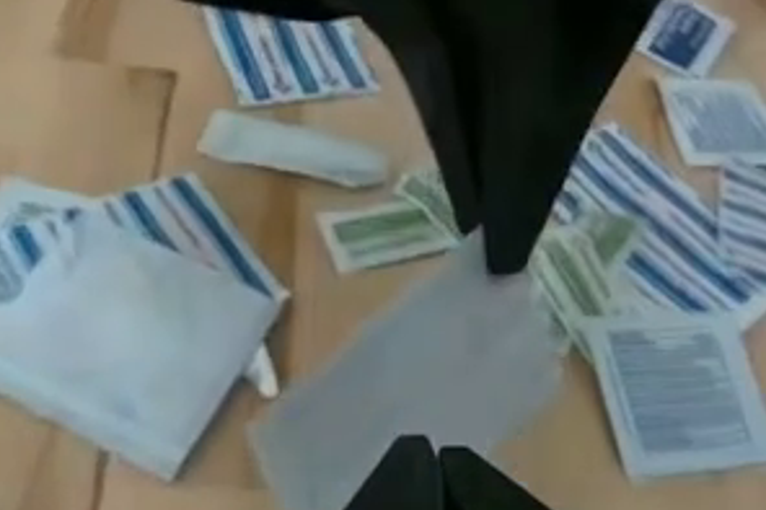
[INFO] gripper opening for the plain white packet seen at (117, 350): 6.1 cm
